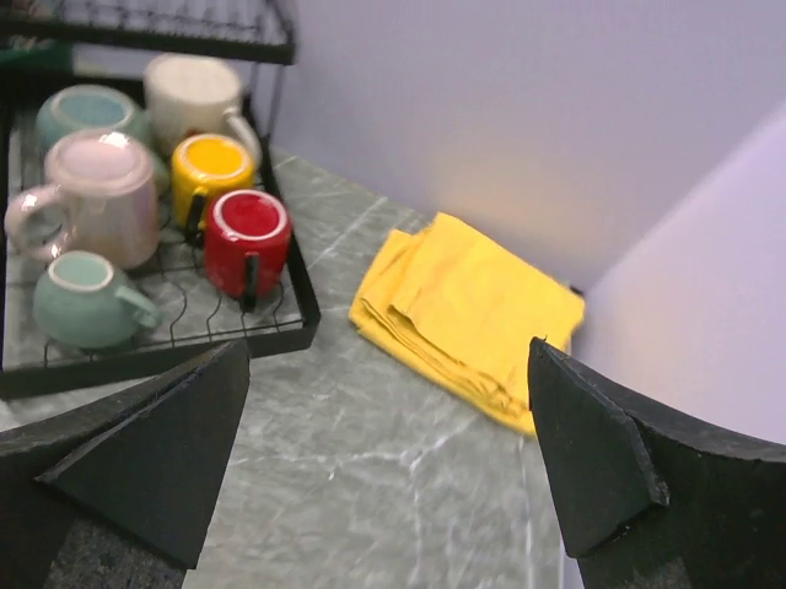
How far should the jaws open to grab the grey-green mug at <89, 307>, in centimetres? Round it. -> 9
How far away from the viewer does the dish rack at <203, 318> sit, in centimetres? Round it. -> 53
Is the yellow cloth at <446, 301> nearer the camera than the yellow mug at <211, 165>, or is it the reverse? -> yellow mug
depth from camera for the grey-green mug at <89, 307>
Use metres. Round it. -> 0.42
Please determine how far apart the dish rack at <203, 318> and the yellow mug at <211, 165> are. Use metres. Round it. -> 0.17
